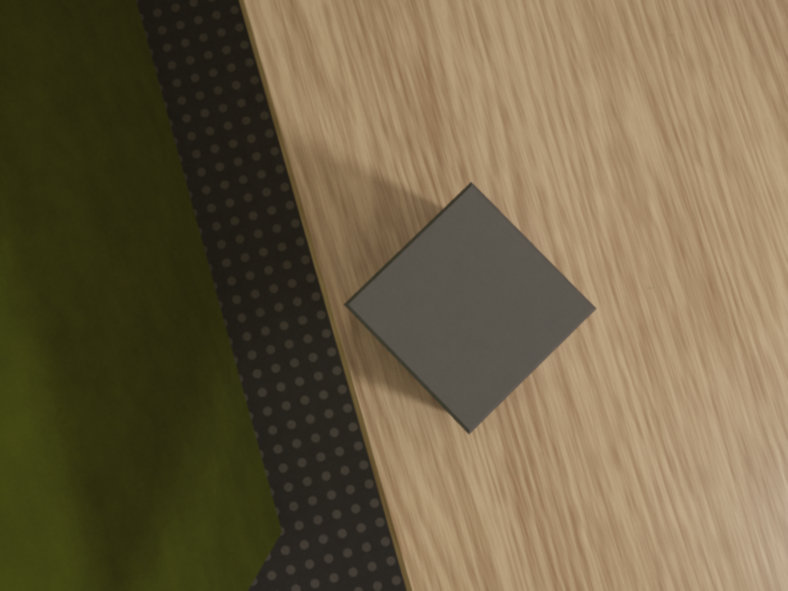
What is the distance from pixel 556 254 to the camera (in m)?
0.243

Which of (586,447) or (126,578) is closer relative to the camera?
(586,447)

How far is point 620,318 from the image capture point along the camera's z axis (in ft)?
0.794

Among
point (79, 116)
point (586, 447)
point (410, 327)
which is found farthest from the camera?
point (79, 116)

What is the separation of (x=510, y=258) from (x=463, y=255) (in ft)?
0.044

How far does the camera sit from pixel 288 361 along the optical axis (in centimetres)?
95.6

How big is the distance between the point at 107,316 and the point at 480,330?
17.95 inches

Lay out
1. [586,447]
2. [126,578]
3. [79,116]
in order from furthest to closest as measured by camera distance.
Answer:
[79,116] → [126,578] → [586,447]

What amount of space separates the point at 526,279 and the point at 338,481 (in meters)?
0.807

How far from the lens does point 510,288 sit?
0.628 feet

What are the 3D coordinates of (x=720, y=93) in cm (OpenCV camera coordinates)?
(12.0, -7.4, 24.7)

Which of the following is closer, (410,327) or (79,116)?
(410,327)

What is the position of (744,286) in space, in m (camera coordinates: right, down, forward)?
(0.126, -0.003, 0.243)

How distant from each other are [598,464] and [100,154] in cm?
58.4

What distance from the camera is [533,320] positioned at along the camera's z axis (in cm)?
19.1

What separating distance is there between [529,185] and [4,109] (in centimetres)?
42.0

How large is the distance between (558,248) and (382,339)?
0.087 meters

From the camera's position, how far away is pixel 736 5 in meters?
0.250

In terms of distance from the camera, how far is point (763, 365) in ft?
0.790

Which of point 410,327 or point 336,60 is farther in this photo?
point 336,60

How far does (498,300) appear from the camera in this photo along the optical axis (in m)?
0.191

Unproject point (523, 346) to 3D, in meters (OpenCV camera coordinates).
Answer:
(0.036, 0.014, 0.190)

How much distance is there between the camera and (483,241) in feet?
0.631
